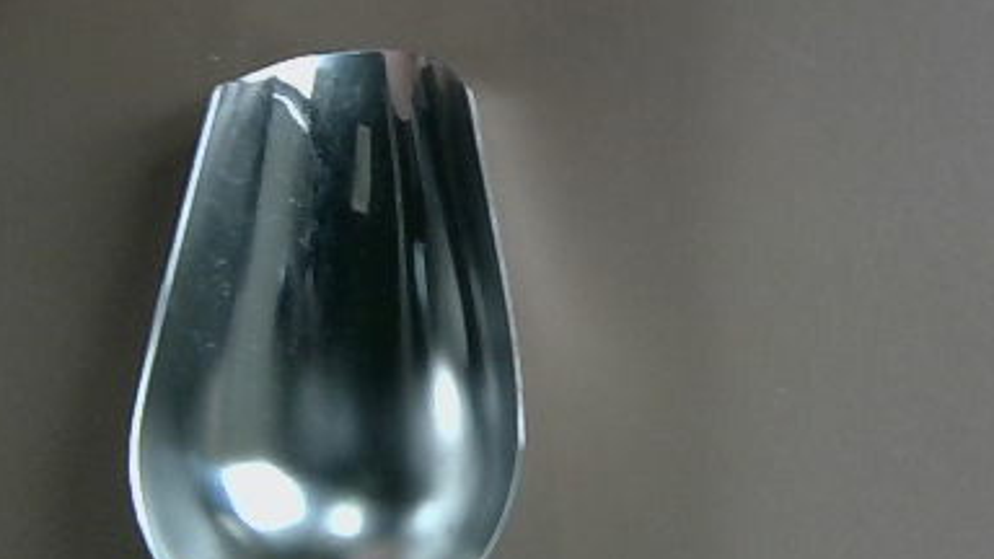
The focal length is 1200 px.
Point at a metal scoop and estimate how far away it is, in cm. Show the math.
Position in the image: (330, 399)
Edges: (135, 416), (521, 416)
Size in the image = 521 - 135 = 386 px
True size ≈ 9.6 cm
Distance = focal length · true size / size in the image = 1200 · 9.6 / 386 = 29.8 cm
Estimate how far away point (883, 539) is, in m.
0.305
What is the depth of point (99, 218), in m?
0.340
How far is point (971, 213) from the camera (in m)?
0.303
